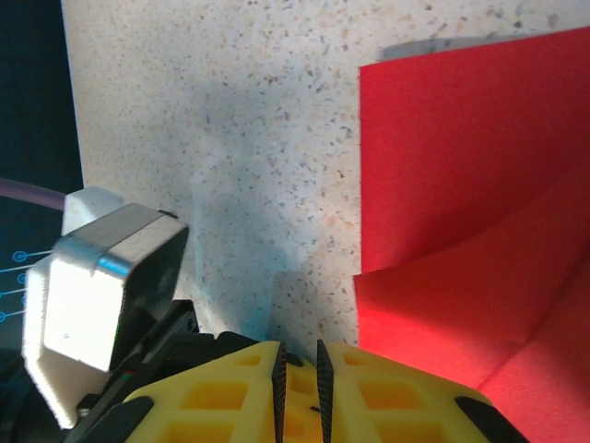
How far would I have to move to get from the spot at 339,180 to the paper seen at 471,184 in a straight line? 5.1 centimetres
How far is it from the spot at 272,144 over to the spot at 207,388? 11.7 centimetres
What's the length of the vector from the spot at 235,205 to the spot at 430,140? 11.9 centimetres
How far is the paper seen at 471,184 from me, looking through this camera? 9.6 centimetres
What's the range from the camera to the spot at 339,180? 13.6 centimetres
